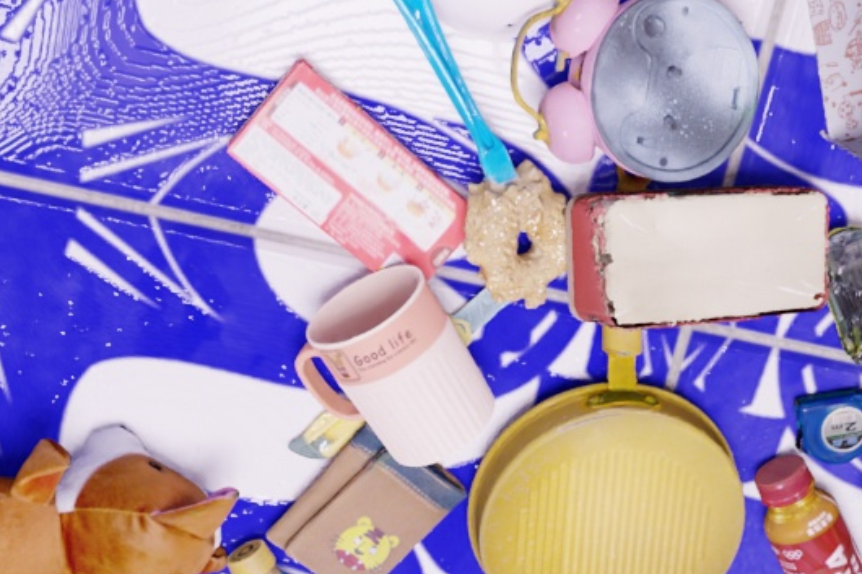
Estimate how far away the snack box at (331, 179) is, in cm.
96.2
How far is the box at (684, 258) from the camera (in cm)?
96.1
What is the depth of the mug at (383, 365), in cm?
97.0
